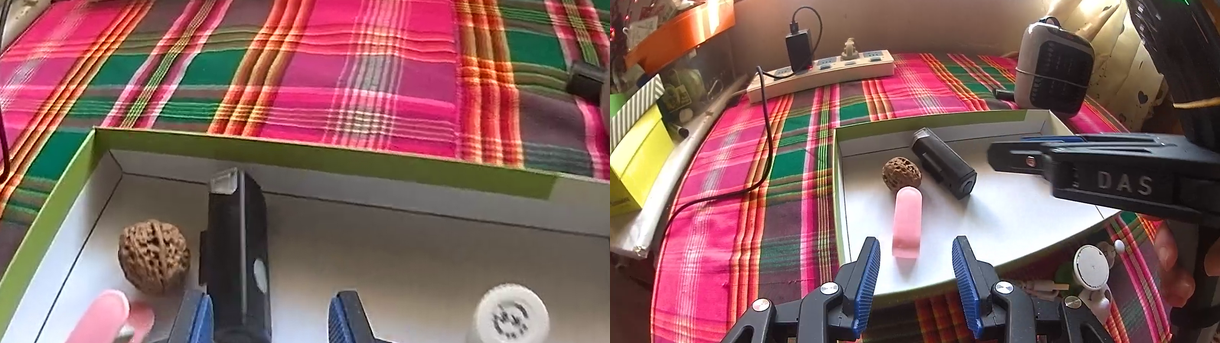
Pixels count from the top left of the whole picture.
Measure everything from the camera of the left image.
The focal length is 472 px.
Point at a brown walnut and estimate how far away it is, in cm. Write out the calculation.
Pixel: (154, 252)
Edges: (145, 222), (166, 295)
Apparent size = √((166 - 145)² + (295 - 222)²) = 76 px
Physical size ≈ 3.0 cm
Depth = focal length · physical size / apparent size = 472 · 3.0 / 76 = 18.6 cm
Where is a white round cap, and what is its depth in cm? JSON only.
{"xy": [508, 327], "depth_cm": 13.4}
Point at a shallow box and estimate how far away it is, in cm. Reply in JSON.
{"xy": [316, 151], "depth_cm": 17.8}
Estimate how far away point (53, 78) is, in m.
0.323
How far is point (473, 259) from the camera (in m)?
0.169
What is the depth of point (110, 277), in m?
0.201
